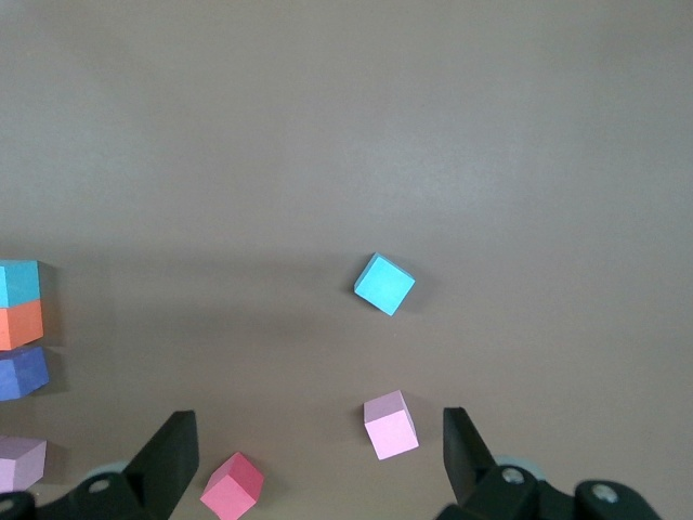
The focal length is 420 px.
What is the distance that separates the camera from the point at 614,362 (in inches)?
24.82

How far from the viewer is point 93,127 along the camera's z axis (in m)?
0.60

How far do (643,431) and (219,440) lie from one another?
2.168 ft

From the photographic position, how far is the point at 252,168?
0.60 metres

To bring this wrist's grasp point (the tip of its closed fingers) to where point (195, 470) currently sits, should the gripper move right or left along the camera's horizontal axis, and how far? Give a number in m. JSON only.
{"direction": "left", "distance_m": 0.045}

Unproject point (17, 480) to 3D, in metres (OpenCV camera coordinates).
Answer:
(-0.482, 0.319, 0.607)

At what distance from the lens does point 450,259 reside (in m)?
0.61

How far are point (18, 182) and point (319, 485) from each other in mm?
646

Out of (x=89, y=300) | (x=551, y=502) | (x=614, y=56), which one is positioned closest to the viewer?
(x=551, y=502)

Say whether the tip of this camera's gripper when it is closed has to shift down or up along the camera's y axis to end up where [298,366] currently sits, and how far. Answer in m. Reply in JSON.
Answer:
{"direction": "down", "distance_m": 0.100}

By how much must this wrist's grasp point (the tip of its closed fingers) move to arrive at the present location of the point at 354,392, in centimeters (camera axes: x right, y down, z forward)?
(1.9, 14.1, 47.8)

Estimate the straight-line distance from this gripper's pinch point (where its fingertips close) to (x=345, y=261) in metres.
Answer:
0.46

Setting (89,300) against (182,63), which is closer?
(182,63)

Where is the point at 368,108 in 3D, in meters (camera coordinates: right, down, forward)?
(0.028, -0.215, 0.590)

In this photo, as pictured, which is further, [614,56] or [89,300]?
[89,300]

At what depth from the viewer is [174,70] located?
58.6cm

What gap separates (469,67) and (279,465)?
0.66 m

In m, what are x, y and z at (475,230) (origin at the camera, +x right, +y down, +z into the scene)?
(0.184, -0.046, 0.609)

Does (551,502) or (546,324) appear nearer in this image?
(551,502)

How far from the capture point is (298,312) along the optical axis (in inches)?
24.66

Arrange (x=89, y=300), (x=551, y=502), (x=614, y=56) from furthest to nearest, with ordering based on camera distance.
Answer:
(x=89, y=300)
(x=614, y=56)
(x=551, y=502)

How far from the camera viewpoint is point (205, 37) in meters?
0.58

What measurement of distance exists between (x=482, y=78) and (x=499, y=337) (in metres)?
0.38

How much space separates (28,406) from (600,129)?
954 millimetres

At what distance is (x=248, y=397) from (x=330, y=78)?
48.6 centimetres

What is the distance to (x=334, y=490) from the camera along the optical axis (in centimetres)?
66.3

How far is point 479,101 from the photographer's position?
0.59m
